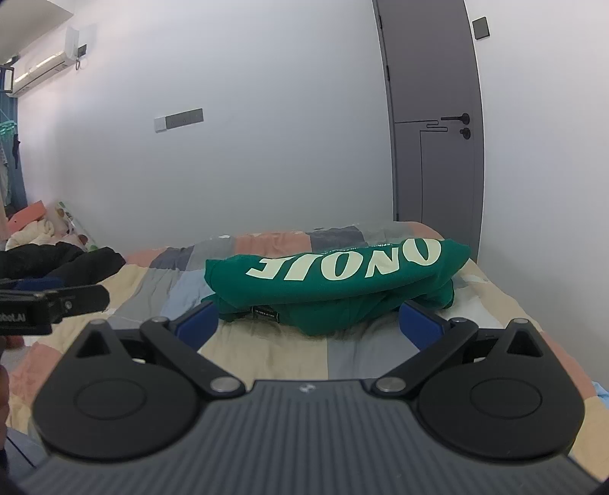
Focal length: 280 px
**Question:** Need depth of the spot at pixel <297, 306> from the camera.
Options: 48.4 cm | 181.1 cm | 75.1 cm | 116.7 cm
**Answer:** 48.4 cm

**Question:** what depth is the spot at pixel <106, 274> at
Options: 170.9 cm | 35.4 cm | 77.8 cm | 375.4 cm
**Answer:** 77.8 cm

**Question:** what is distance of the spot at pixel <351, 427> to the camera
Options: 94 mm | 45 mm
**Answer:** 45 mm

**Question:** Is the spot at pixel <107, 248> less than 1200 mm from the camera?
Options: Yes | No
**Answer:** Yes

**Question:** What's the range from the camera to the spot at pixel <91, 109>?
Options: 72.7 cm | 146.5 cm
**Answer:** 146.5 cm

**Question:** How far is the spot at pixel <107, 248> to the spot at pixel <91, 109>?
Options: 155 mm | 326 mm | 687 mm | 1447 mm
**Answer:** 1447 mm

